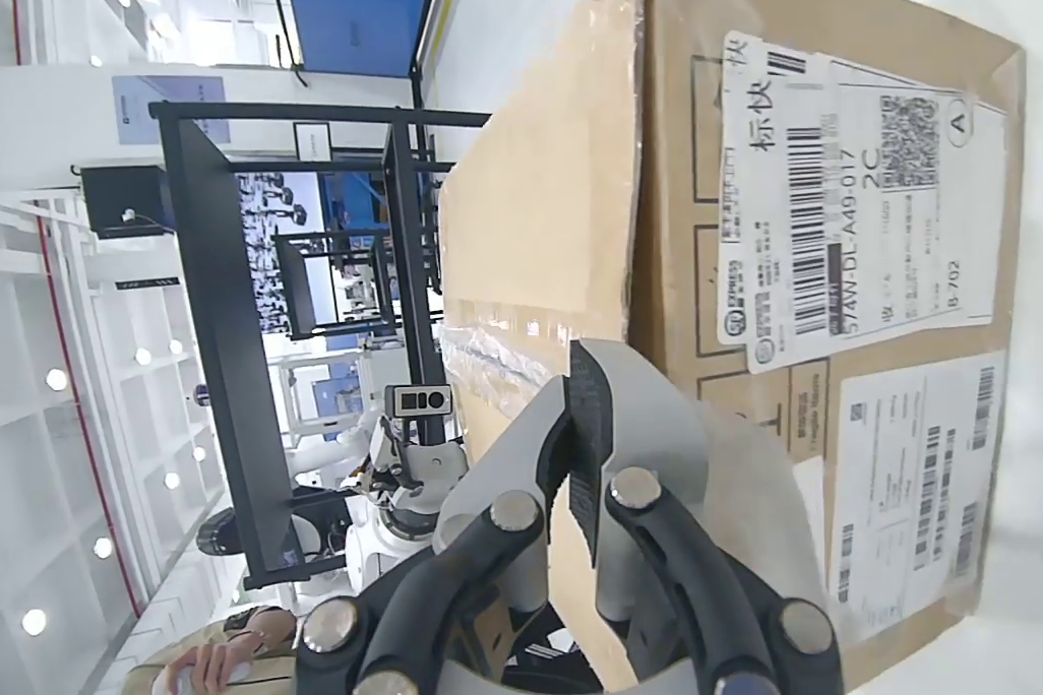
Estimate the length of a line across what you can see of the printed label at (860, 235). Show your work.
Real size ≈ 7.7 cm
Edges: (858, 345), (865, 67)
Apparent size = √((865 − 858)² + (345 − 67)²) = 278 px
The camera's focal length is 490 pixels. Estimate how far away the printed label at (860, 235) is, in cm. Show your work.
Distance = focal length × real size ÷ apparent size = 490 × 7.7 ÷ 278 = 13.6 cm
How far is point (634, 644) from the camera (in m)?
0.09
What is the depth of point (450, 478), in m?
0.45
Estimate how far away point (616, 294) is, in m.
0.13
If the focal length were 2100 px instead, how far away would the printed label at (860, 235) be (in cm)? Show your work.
Distance = focal length × real size ÷ apparent size = 2100 × 7.7 ÷ 278 = 58.2 cm
